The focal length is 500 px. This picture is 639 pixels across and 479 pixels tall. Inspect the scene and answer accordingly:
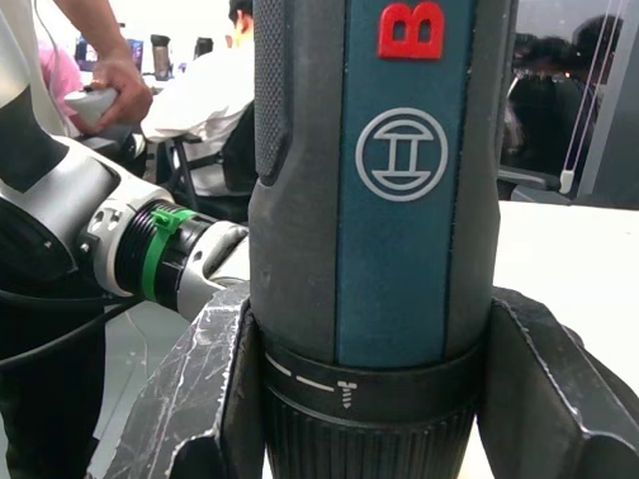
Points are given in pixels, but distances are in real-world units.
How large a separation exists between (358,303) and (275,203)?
0.69 inches

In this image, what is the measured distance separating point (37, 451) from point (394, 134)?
39.96 inches

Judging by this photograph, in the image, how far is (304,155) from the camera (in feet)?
0.21

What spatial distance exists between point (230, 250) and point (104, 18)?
63.4cm

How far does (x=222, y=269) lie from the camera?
0.26 m

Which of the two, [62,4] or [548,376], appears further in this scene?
[62,4]

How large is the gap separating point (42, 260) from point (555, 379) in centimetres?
27.5

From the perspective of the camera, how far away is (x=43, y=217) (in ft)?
0.86

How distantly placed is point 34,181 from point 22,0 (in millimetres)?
371

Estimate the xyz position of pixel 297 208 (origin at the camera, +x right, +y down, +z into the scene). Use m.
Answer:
(-0.003, -0.004, 0.066)

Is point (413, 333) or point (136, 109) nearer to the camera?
point (413, 333)

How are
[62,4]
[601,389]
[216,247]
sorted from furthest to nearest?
[62,4] > [216,247] > [601,389]

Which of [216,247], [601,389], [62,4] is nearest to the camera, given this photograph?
[601,389]

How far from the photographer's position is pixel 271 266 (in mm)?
70

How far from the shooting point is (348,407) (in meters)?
0.07

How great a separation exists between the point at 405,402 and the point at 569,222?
0.64m

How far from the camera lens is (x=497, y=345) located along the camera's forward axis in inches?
2.96

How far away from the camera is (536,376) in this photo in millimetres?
63

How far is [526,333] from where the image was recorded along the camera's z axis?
68 mm

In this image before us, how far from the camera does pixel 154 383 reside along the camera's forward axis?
0.207 feet

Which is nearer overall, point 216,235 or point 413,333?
point 413,333

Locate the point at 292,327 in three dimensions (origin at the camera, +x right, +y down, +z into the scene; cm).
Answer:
(-0.4, 1.3, 7.0)

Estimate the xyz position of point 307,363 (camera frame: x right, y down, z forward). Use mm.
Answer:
(-2, 18, 71)
